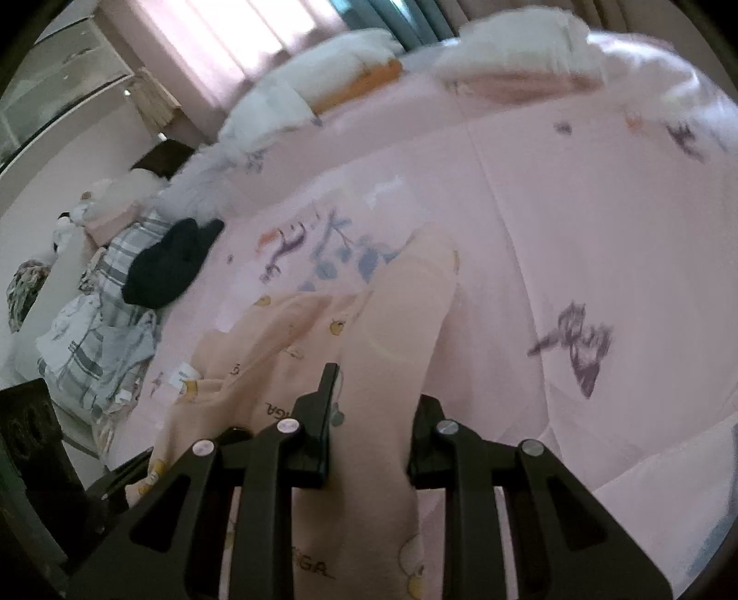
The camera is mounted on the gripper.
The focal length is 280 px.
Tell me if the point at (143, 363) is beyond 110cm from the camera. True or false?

False

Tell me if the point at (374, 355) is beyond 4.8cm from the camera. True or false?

True

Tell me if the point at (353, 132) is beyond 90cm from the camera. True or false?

False

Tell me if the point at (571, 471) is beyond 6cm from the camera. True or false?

True

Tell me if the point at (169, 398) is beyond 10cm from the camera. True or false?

True

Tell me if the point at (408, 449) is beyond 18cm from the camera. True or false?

False

